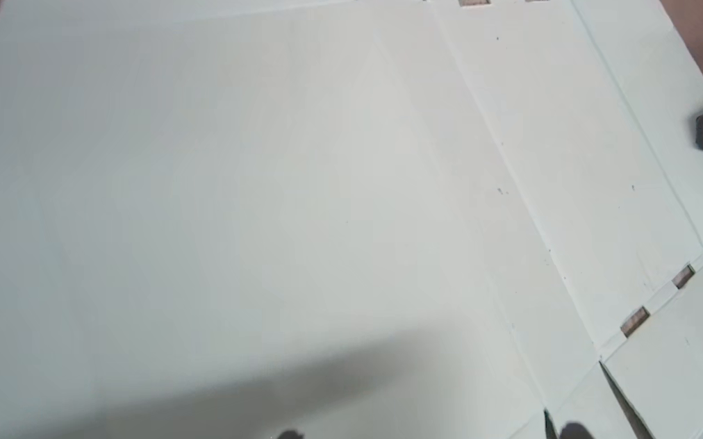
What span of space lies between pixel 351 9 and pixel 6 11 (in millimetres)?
96

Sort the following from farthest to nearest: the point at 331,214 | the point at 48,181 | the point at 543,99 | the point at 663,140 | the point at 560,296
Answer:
the point at 663,140 → the point at 543,99 → the point at 560,296 → the point at 331,214 → the point at 48,181

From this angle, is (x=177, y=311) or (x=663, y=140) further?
(x=663, y=140)

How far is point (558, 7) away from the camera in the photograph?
0.225 metres

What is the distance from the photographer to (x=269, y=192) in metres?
0.139

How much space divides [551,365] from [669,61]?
185mm

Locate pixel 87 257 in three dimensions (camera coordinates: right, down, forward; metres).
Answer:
(-0.058, 0.008, 0.119)

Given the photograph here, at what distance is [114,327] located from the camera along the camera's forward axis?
0.383 feet

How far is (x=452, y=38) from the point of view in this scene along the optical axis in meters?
0.187

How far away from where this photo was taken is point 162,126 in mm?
134

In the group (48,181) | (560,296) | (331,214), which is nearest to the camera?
(48,181)

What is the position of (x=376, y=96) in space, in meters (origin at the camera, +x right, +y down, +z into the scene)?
(0.010, -0.040, 0.163)

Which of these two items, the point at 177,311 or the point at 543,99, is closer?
the point at 177,311

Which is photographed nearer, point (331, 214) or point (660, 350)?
point (331, 214)

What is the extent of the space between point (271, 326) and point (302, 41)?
0.286 ft

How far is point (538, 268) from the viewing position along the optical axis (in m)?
0.165

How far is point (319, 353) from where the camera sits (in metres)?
0.130

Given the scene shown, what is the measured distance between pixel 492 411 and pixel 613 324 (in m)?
0.067

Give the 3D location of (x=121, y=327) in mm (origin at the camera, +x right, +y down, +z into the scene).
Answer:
(-50, 22, 117)

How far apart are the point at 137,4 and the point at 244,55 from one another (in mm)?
30

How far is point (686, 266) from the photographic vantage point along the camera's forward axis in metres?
0.199

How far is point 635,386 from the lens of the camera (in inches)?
6.48

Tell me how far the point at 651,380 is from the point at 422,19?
0.161 meters
